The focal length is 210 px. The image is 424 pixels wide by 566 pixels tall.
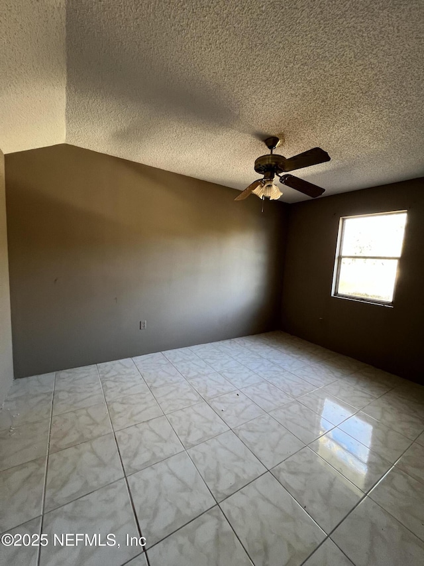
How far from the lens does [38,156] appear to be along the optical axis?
2090mm

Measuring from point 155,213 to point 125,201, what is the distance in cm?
37

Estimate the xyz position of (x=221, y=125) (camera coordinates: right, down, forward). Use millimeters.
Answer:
(78, -1273, 1734)

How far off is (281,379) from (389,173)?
2709mm

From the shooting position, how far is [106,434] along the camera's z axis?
1615 millimetres

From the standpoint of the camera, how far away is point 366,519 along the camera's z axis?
1.17 meters

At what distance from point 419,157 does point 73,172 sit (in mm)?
3496

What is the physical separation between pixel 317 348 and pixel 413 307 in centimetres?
137

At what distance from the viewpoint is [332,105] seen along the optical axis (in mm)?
1460

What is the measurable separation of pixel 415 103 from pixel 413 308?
7.21 ft

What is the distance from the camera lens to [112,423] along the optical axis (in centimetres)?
173

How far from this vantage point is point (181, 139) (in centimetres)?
199

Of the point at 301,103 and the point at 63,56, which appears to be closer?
the point at 63,56

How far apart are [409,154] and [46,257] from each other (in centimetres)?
373

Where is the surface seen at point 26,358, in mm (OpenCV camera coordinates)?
(-1930, 787, 2230)

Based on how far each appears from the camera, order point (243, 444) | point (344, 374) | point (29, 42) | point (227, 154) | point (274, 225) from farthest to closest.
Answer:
point (274, 225) > point (344, 374) > point (227, 154) > point (243, 444) > point (29, 42)

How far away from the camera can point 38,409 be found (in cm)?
184

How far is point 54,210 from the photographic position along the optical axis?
220 centimetres

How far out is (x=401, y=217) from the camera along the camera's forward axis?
2734 mm

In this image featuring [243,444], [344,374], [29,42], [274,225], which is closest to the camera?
[29,42]

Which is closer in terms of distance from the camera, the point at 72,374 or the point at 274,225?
the point at 72,374

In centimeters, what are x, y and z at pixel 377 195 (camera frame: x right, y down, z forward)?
(224, -118, 288)

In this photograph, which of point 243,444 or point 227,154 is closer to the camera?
point 243,444
